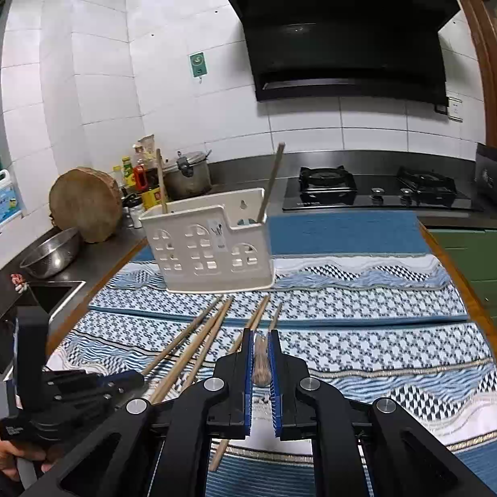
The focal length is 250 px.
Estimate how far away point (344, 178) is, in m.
0.806
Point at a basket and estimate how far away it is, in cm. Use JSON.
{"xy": [207, 248], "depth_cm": 35.7}
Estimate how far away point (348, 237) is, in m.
0.472
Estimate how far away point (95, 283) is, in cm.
55.0
